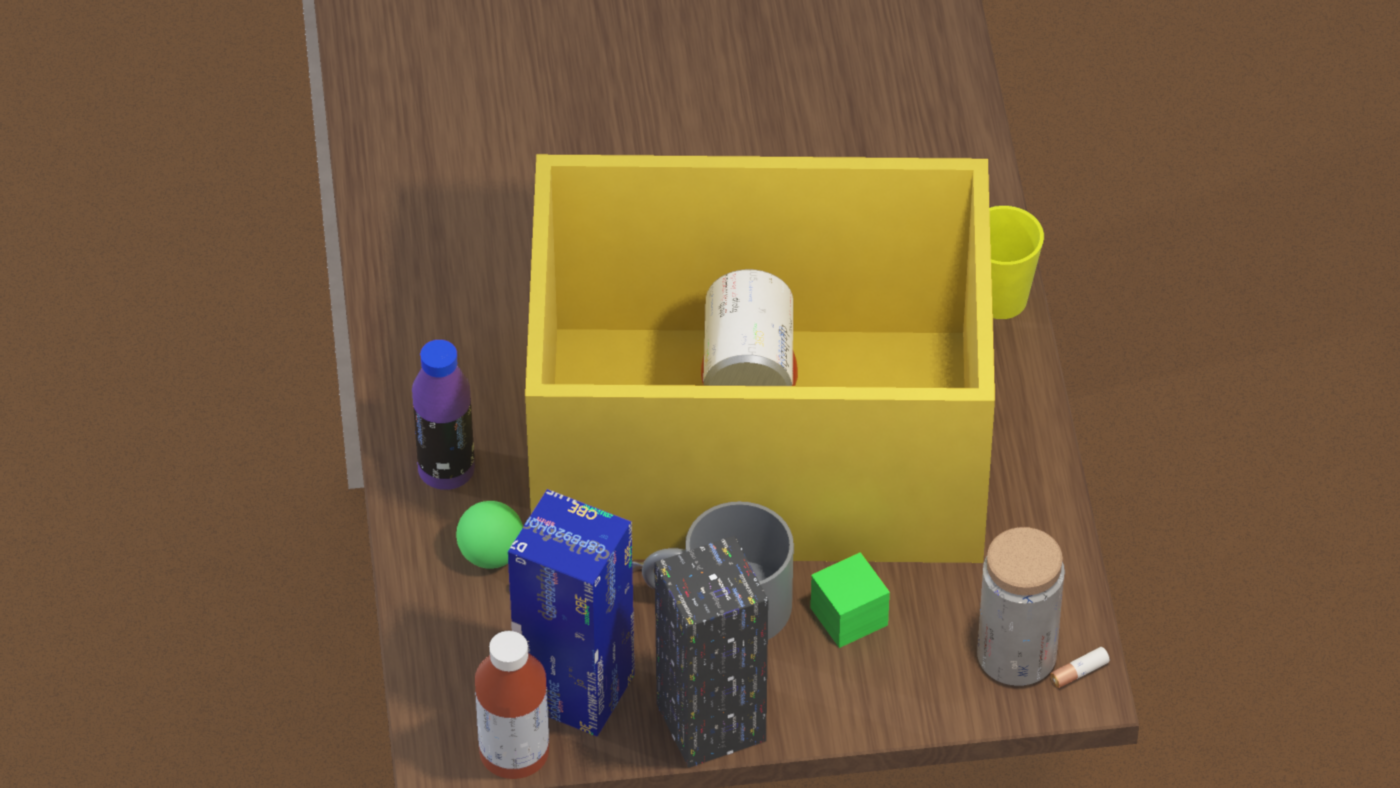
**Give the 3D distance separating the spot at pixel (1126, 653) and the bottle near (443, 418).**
1.30 metres

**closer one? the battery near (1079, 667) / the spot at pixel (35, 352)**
the battery near (1079, 667)

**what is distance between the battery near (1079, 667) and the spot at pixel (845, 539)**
0.23 metres

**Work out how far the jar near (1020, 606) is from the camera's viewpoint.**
4.02 metres

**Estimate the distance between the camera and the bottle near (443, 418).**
4.17 metres

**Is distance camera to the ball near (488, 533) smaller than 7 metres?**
yes

